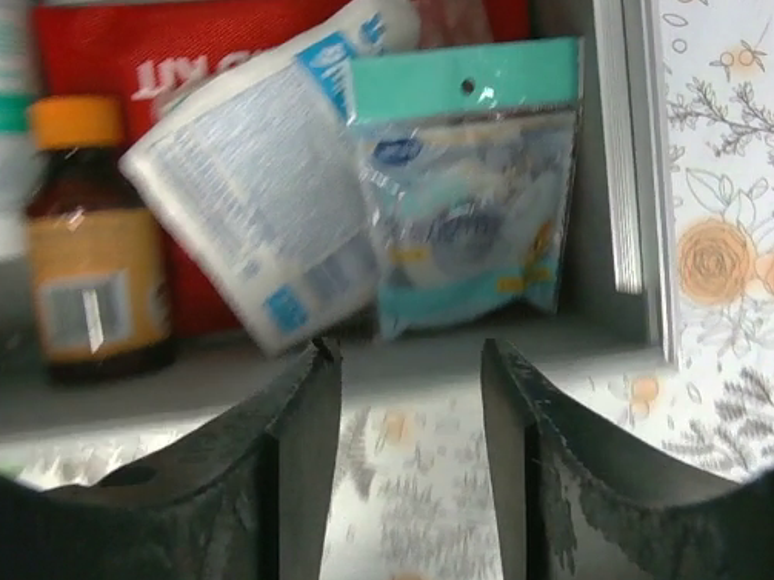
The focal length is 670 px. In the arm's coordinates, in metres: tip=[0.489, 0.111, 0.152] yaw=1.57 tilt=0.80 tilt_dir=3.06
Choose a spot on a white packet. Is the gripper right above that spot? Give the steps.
White packet: at (237, 168)
Going straight down, the gripper lands at: (394, 306)
Offset right in the picture ≈ -0.050 m
Offset up in the picture ≈ 0.047 m
Picture right, in the arm's axes = (cos(yaw), sin(yaw)) = (cos(1.57), sin(1.57)) = (0.001, 1.000)
Picture up, in the arm's axes = (-sin(yaw), cos(yaw)) = (-1.000, 0.001)
Move = offset right * picture right + offset up * picture up = -0.050 * (0.001, 1.000) + 0.047 * (-1.000, 0.001) = (-0.047, -0.050) m
Goal = tip + move = (0.489, 0.111) + (-0.047, -0.050) = (0.442, 0.061) m
Distance to move = sqrt((-0.047)^2 + (-0.050)^2) = 0.069 m
Lined up (within 0.02 m)? 0.069 >= 0.02, so no
